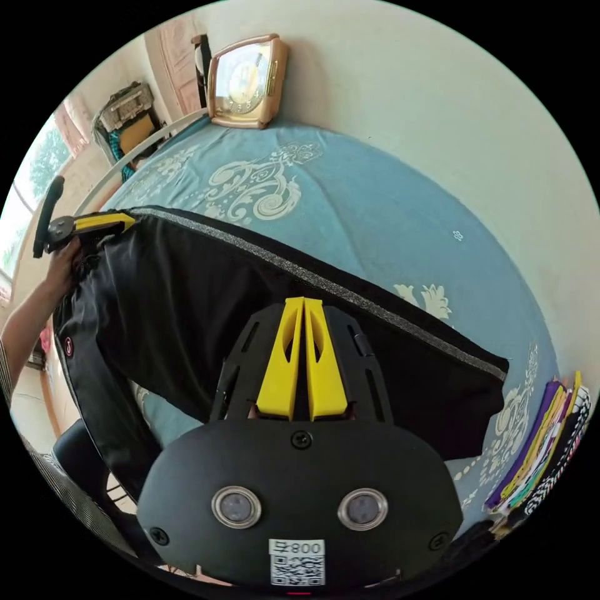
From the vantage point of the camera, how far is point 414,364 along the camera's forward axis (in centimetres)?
18.4

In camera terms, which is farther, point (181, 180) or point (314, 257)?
point (181, 180)

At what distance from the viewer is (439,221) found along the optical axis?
9.84 inches

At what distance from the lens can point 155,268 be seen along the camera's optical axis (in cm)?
23.9

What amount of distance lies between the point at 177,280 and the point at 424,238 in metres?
0.407

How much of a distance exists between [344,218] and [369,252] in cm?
7.2

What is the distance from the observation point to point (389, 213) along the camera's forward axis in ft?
0.838

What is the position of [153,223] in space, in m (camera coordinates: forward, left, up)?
(0.275, 0.310, 0.179)

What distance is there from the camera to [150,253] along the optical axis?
25.0 cm

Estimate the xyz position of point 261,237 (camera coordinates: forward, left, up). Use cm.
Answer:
(24.6, 5.4, 10.2)

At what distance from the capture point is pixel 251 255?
23.6 cm

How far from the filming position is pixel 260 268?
9.02 inches

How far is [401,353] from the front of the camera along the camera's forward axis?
0.189 m

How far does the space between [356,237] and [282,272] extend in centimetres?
12.4

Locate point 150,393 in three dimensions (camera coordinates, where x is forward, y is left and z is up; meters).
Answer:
(0.190, 0.224, -0.131)

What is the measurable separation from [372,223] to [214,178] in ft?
1.169

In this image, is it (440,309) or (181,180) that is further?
(181,180)

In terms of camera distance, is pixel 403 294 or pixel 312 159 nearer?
pixel 403 294

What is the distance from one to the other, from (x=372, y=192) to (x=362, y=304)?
22.7 centimetres

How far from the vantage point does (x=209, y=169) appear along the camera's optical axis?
0.330 meters

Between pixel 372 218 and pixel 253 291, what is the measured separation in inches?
8.70
